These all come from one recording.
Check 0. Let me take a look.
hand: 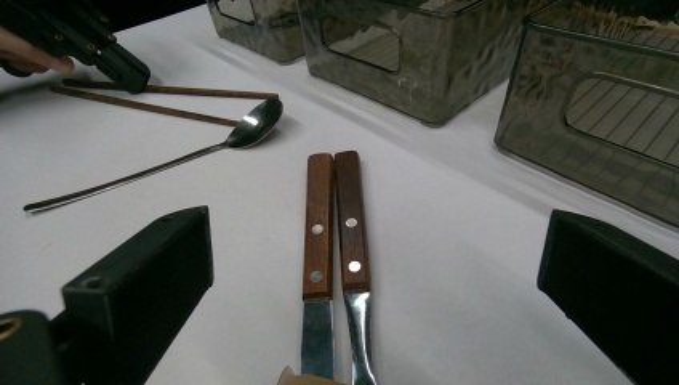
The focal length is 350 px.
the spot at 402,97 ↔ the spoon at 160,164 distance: 18.2 centimetres
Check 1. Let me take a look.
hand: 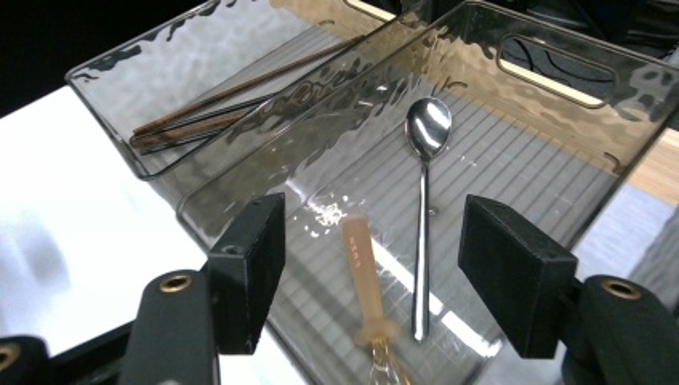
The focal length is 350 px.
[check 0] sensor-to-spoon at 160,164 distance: 25.3 centimetres
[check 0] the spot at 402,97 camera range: 24.8 centimetres
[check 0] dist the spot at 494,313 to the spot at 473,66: 16.4 centimetres
